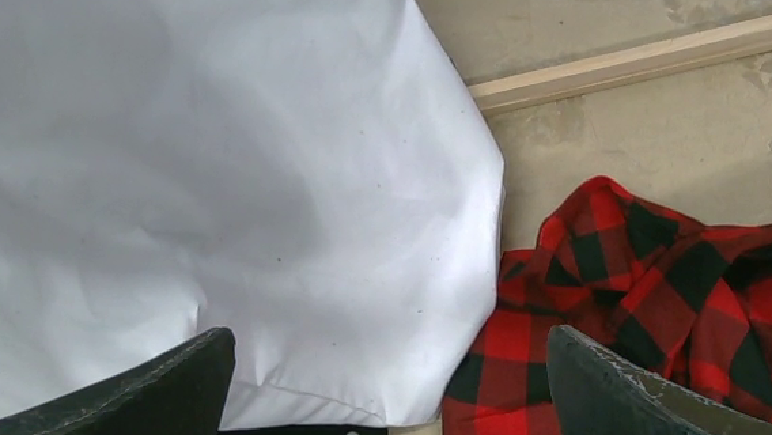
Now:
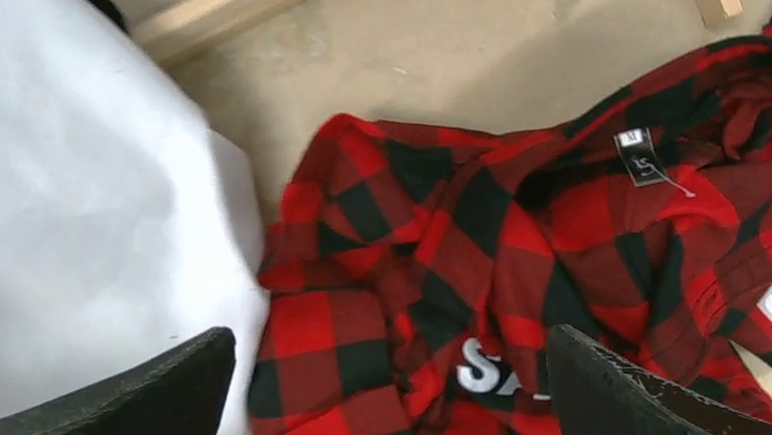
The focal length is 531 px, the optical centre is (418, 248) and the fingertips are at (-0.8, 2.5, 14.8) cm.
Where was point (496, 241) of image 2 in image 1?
[704, 300]
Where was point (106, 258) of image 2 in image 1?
[405, 235]
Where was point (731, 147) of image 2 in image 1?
out of view
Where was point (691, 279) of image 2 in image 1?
out of view
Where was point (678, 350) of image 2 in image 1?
out of view
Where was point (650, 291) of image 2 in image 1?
out of view
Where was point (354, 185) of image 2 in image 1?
[589, 233]
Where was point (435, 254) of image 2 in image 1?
[640, 304]
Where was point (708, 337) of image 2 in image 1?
out of view
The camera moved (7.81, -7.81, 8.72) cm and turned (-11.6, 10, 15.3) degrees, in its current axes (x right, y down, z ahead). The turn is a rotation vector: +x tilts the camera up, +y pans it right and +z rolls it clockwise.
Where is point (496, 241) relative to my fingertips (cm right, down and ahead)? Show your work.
Match in image 1: (704, 300)
Lens distortion: small
Corrected for the turn = (704, 300) rotated by (11.6, -10, -15.3) degrees = (587, 132)
Parallax in y = 132 - 241 = -109 px
Pixels from centre = 132 - 248 = -116 px
Depth = (focal length * move down - pixels from centre * move ahead) / parallax = (531 * (-7.81) - (-116) * 8.72) / (-109) = (-4147.11 - (-1011.52)) / (-109) = -3135.59 / (-109) = 28.8 cm
Right of the camera = (x - centre x) * depth / focal length = (496 - 418) * 28.8 / 531 = 4.2 cm
Down from the camera = (y - centre y) * depth / focal length = (241 - 248) * 28.8 / 531 = -0.4 cm
From the fingertips = (right, down, depth) - fingertips = (4.2, -0.4, 28.8) - (-0.8, 2.5, 14.8) = (5.0, -2.9, 14.0) cm
Would closing now pinch that exact spot? no
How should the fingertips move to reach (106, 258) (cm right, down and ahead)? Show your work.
Match in image 1: (405, 235)
Lens distortion: small
Corrected for the turn = (405, 235) rotated by (11.6, -10, -15.3) degrees = (292, 142)
Parallax in x = 292 - 106 = 186 px
Pixels from centre = 292 - 418 = -126 px
Depth = (focal length * move right - pixels from centre * move ahead) / parallax = (531 * 7.81 - (-126) * 8.72) / 186 = (4147.11 - (-1098.72)) / 186 = 5245.83 / 186 = 28.2 cm
Right of the camera ≈ -16.8 cm
Down from the camera ≈ 0.6 cm
From the fingertips = (right, down, depth) - fingertips = (-16.8, 0.6, 28.2) - (-0.8, 2.5, 14.8) = (-16.0, -1.9, 13.4) cm
Would closing now pinch that exact spot? no
